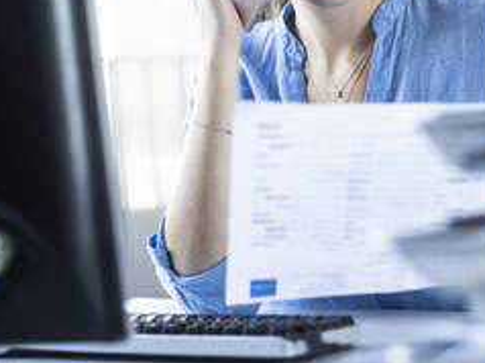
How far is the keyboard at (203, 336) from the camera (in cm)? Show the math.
Edges: (15, 346), (330, 353)
Real span ≈ 27.3 cm
Span in the image = √((330 − 15)² + (353 − 346)²) = 315 px
Focal length ≈ 1150 px
Depth = focal length × real span / span in the image = 1150 × 27.3 / 315 = 99.7 cm
